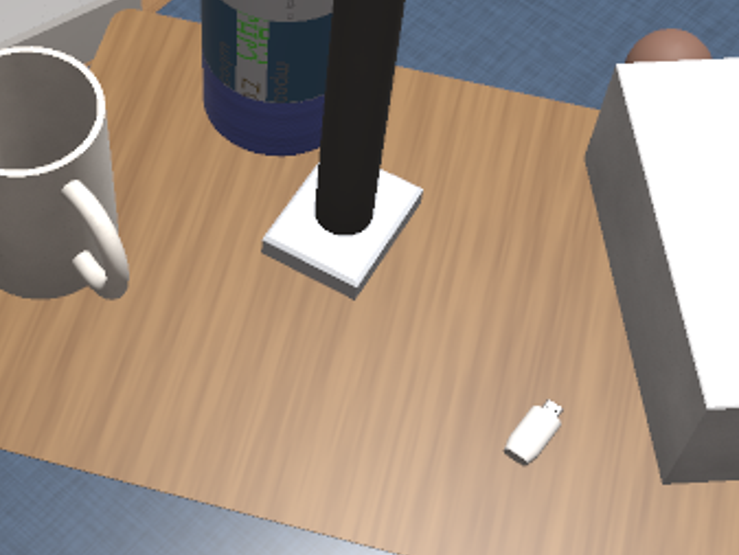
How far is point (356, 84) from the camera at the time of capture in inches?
23.38

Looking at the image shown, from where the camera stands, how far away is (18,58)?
24.71 inches

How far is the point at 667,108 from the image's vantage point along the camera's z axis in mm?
666

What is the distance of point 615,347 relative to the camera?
0.678 meters

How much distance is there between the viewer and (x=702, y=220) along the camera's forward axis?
2.080 feet

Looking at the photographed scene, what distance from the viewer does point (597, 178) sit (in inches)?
28.15

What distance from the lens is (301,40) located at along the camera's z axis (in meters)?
0.655
